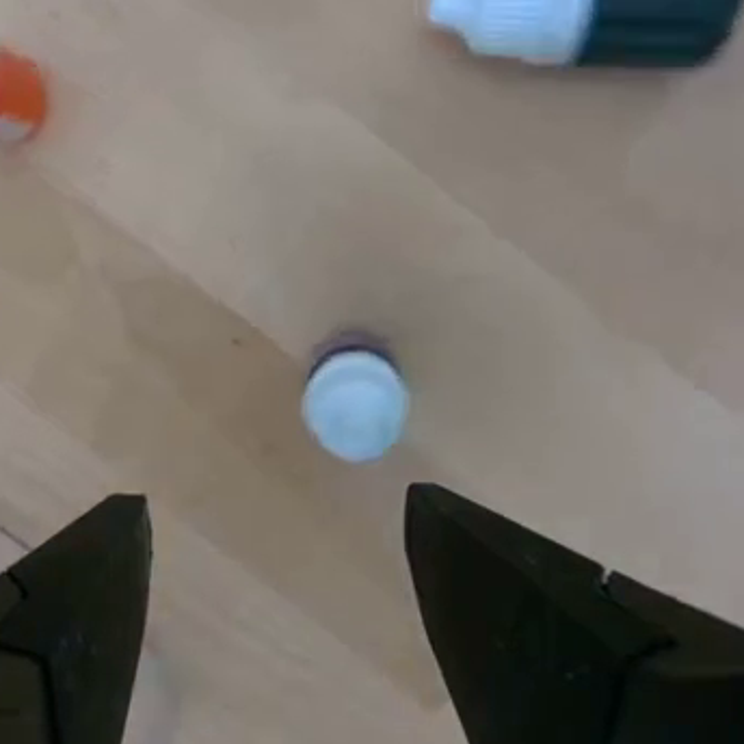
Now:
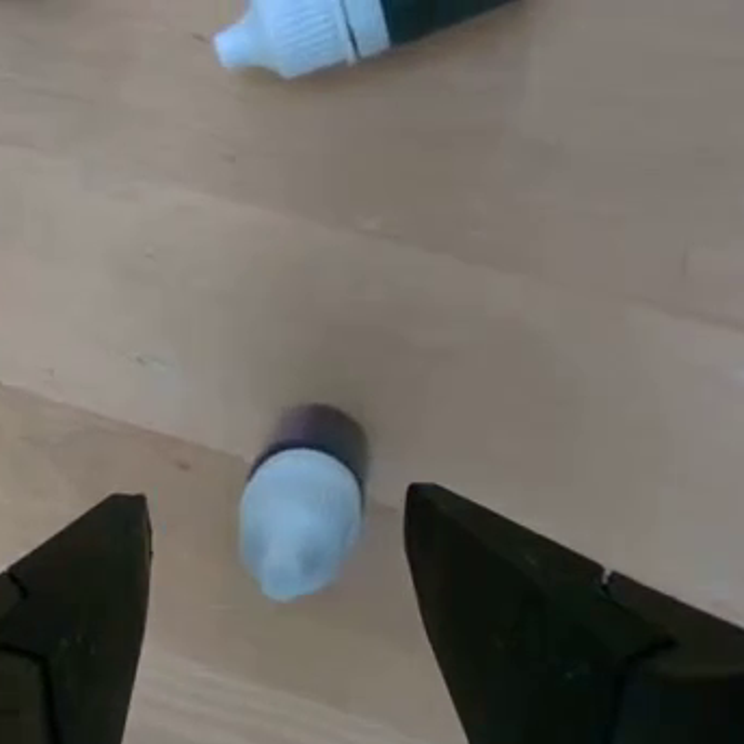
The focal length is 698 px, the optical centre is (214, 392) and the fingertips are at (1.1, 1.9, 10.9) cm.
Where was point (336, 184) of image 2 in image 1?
[462, 154]
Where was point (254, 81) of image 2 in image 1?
[439, 42]
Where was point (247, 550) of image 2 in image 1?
[306, 427]
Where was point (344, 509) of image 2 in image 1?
[397, 408]
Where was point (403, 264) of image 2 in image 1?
[482, 240]
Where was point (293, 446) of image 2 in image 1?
[358, 348]
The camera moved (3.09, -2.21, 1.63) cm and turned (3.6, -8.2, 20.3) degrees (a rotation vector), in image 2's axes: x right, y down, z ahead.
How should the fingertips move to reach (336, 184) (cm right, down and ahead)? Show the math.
In image 1: (462, 154)
Lens distortion: small
Without the rotation = (462, 154) rotated by (-3.6, 8.2, -20.3) degrees = (475, 99)
Parallax in x = 475 - 336 = 139 px
Pixels from centre = 475 - 214 = 261 px
Depth = (focal length · move right - pixels from centre · move ahead) / parallax = (698 · 3.09 - 261 · 1.63) / 139 = (2156.82 - 425.43) / 139 = 1731.39 / 139 = 12.5 cm
Right of the camera = (x - centre x) · depth / focal length = (336 - 214) · 12.5 / 698 = 2.2 cm
Down from the camera = (y - centre y) · depth / focal length = (184 - 392) · 12.5 / 698 = -3.7 cm
From the fingertips = (right, down, depth) - fingertips = (2.2, -3.7, 12.5) - (1.1, 1.9, 10.9) = (1.1, -5.6, 1.6) cm
Between the fingers? no
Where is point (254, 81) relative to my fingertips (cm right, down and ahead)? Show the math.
In image 1: (439, 42)
Lens distortion: small
Without the rotation = (439, 42) rotated by (-3.6, 8.2, -20.3) degrees = (411, 7)
Parallax in x = 411 - 254 = 157 px
Pixels from centre = 411 - 214 = 197 px
Depth = (focal length · move right - pixels from centre · move ahead) / parallax = (698 · 3.09 - 197 · 1.63) / 157 = (2156.82 - 321.11) / 157 = 1835.71 / 157 = 11.7 cm
Right of the camera = (x - centre x) · depth / focal length = (254 - 214) · 11.7 / 698 = 0.7 cm
Down from the camera = (y - centre y) · depth / focal length = (81 - 392) · 11.7 / 698 = -5.2 cm
From the fingertips = (right, down, depth) - fingertips = (0.7, -5.2, 11.7) - (1.1, 1.9, 10.9) = (-0.4, -7.1, 0.8) cm
Between the fingers? no
